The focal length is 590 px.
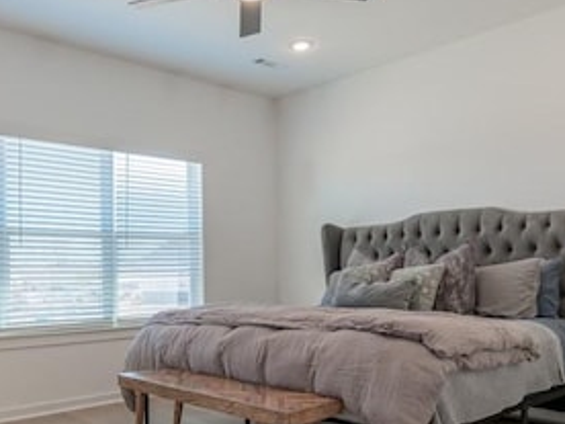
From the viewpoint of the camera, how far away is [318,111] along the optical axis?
581 cm

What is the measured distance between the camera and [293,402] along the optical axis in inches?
93.6

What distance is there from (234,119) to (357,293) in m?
2.52

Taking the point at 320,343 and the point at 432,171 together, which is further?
the point at 432,171

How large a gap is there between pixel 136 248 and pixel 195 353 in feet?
6.43

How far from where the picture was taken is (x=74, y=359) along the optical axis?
4188 mm

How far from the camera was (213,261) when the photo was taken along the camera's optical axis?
5.42m

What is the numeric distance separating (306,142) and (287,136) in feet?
0.83

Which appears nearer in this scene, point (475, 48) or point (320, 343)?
point (320, 343)

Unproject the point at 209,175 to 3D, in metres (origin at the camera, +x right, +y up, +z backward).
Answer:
(-0.69, 0.32, -5.46)

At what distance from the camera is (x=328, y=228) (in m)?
5.30

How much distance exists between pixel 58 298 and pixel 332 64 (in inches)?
116

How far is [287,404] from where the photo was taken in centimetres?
234

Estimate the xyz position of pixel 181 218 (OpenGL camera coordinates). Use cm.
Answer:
(-92, -6, -521)

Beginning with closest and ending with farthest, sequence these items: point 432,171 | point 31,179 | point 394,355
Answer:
point 394,355 → point 31,179 → point 432,171

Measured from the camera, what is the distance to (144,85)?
16.3 feet

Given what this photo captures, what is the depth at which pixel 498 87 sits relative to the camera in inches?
184

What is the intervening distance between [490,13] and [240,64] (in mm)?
1861

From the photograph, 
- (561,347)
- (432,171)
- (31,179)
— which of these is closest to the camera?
(561,347)

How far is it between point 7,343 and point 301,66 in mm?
3266

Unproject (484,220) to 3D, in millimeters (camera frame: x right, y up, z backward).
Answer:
(1392, -85, -4525)

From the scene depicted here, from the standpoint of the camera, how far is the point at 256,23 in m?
3.14

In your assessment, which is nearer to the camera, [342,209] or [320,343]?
[320,343]
